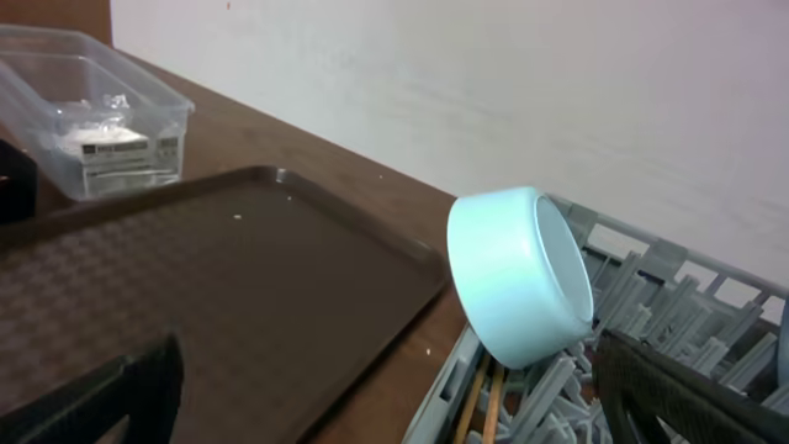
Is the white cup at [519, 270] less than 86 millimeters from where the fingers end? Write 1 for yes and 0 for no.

0

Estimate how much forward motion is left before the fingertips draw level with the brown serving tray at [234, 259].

Approx. 257 millimeters

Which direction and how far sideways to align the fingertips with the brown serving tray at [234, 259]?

Left: 150 millimeters

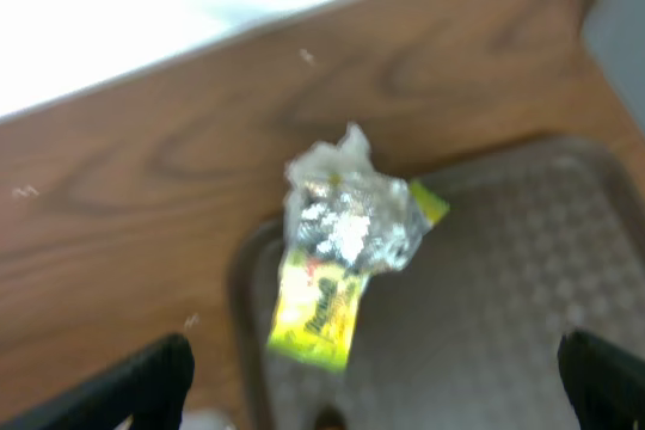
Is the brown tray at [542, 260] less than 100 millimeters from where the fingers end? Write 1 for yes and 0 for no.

0

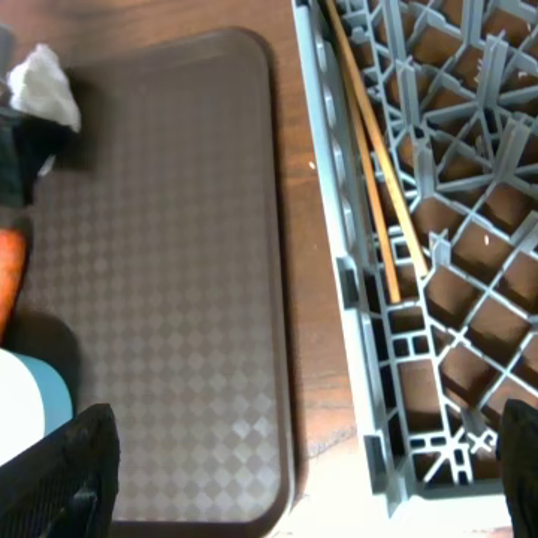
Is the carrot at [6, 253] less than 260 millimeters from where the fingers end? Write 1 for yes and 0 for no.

0

